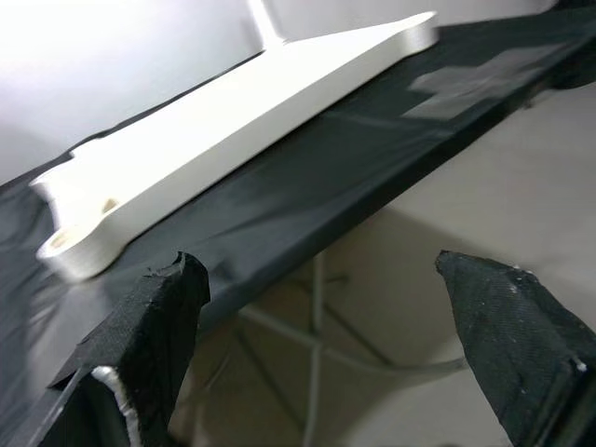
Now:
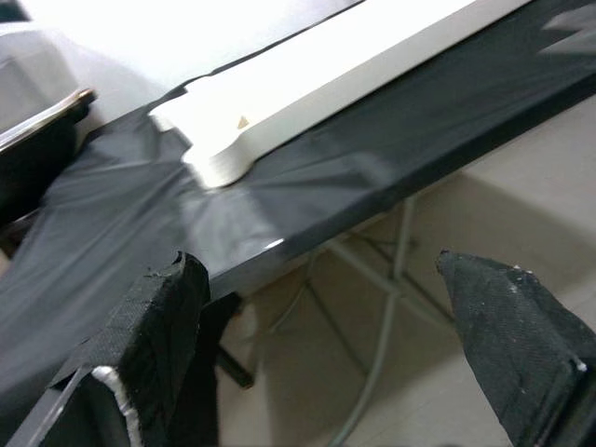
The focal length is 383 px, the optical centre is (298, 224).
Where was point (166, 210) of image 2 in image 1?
[14, 317]
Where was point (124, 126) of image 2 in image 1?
[9, 193]
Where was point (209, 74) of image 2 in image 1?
[111, 130]
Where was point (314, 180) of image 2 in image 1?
hidden
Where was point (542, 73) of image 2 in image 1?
[402, 139]
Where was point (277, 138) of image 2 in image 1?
[152, 216]
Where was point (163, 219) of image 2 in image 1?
[10, 328]
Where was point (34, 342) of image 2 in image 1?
out of view
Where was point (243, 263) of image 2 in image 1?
hidden
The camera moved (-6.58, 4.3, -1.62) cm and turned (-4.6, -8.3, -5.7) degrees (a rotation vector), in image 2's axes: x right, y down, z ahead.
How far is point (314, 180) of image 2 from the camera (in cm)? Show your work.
Same point in image 1: hidden, so can't triangulate
Depth ≈ 33.3 cm
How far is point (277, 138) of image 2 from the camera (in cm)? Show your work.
Same point in image 1: (152, 216)
Lens distortion: small
Corrected for the turn = (152, 216) rotated by (4.6, 8.3, 5.7) degrees = (215, 175)
Disparity in x = 215 − 277 = -62 px
Pixels from centre = 215 − 298 = -83 px
Depth = (focal length × move right − pixels from centre × move ahead) ÷ disparity = (383 × (-6.58) − (-83) × (-1.62)) ÷ (-62) = (-2520.14 − 134.46) ÷ (-62) = -2654.6 ÷ (-62) = 42.8 cm
